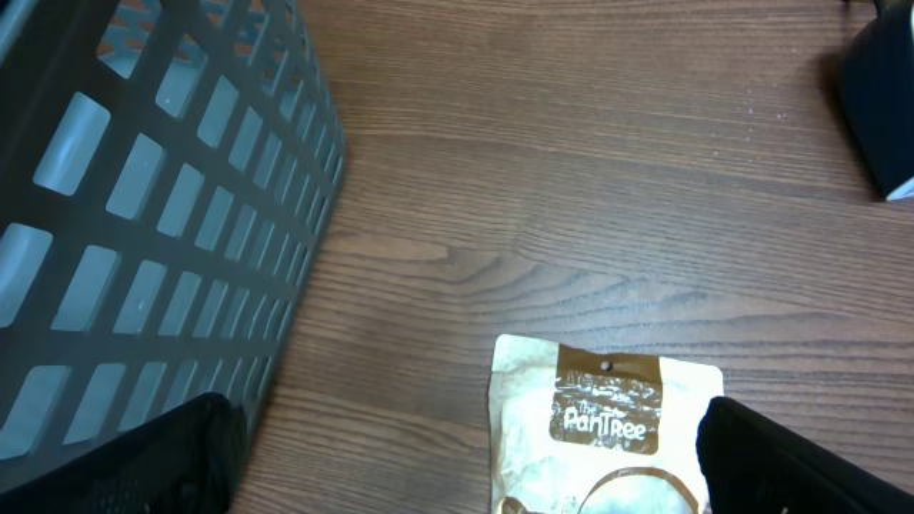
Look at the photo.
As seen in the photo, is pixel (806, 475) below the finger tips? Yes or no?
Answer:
Yes.
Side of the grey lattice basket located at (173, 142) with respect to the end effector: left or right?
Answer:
Left.
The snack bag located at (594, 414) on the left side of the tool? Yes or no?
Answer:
No.
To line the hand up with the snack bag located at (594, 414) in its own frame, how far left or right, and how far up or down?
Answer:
Right by 9.4 cm, then down by 16.3 cm.
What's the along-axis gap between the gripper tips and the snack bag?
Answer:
16.6 cm.
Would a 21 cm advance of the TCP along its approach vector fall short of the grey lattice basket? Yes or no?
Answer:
No.
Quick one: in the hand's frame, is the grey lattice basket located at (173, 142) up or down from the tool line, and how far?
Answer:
Up by 3.7 cm.
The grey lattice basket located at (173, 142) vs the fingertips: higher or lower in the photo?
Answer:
Higher.
